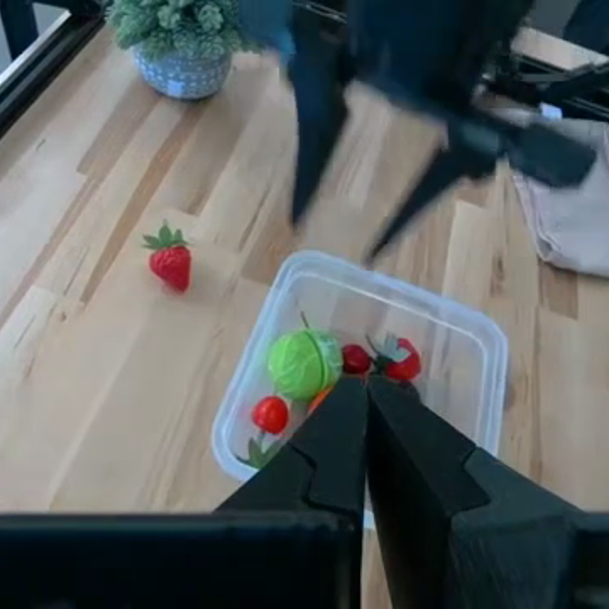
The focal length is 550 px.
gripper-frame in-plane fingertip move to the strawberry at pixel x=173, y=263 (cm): left: 13; down: 6
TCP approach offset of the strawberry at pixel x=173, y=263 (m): 0.32
